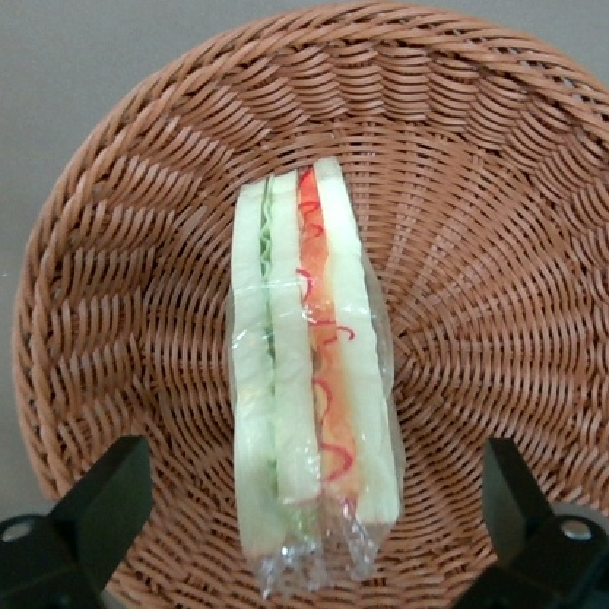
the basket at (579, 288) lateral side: Right.
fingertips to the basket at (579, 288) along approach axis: 11 centimetres.
